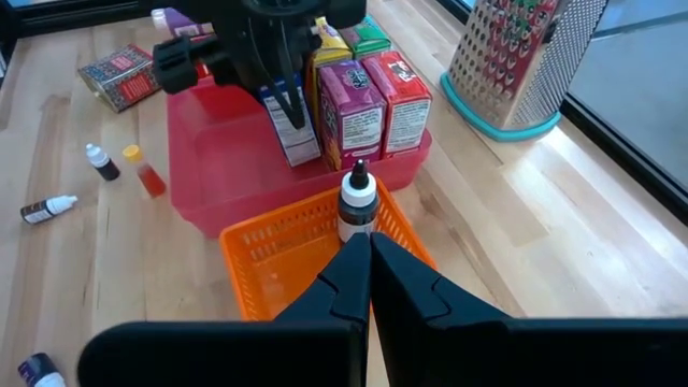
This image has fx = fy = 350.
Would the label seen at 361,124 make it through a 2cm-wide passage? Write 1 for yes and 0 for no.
0
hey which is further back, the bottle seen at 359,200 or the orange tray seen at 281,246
the orange tray
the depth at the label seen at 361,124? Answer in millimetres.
299mm
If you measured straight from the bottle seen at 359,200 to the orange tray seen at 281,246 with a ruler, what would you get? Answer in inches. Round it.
4in
